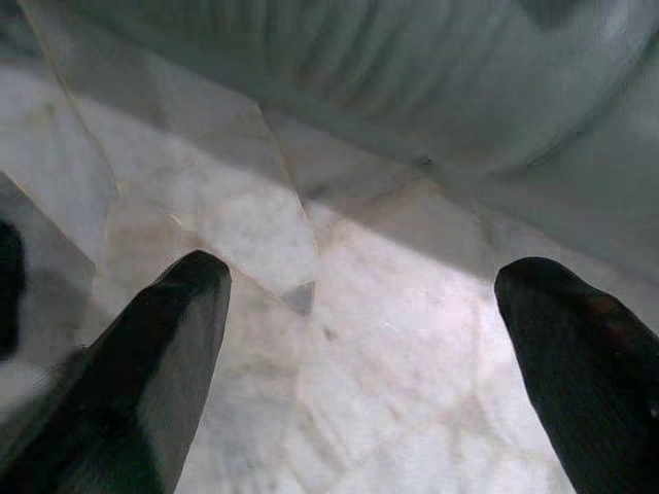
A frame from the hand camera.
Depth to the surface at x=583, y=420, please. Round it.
7 cm
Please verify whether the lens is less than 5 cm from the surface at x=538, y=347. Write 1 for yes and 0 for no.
0
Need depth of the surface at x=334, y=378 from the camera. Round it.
64 cm
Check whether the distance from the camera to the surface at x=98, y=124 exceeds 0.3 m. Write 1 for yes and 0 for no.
1
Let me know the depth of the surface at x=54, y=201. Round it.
59 cm
